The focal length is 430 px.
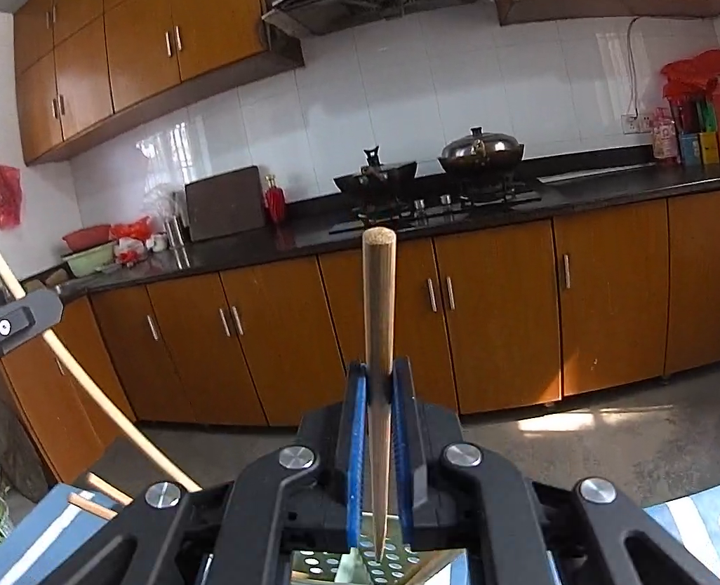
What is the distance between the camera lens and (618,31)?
4.579 feet

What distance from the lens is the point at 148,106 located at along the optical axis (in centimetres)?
169.0

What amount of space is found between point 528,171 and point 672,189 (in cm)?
69.0

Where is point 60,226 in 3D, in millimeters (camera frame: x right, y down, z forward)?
(-1803, -357, 2123)

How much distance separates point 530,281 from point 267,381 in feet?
3.34

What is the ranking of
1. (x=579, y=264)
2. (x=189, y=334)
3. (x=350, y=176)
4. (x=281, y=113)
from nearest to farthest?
(x=579, y=264) → (x=350, y=176) → (x=189, y=334) → (x=281, y=113)

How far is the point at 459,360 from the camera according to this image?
56.67 inches

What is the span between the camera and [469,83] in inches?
64.31

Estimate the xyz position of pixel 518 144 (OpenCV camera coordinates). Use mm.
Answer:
(552, -513, 1383)

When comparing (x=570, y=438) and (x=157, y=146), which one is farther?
(x=157, y=146)

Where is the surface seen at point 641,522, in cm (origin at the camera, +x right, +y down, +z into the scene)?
(4.8, 4.1, 5.5)

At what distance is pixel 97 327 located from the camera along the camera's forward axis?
1744 mm

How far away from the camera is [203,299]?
1554 millimetres

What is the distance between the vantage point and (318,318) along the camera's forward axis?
1483 millimetres

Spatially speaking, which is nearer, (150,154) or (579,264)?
(579,264)

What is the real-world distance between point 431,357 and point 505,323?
27.7cm

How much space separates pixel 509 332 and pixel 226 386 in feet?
3.62

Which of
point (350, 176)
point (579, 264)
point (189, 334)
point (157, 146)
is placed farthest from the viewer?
point (157, 146)

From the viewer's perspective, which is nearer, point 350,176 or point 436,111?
point 350,176

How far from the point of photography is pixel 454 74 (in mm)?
1635

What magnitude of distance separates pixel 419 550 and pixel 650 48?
2.15 meters

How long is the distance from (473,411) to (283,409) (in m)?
0.73

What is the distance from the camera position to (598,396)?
4.693 ft
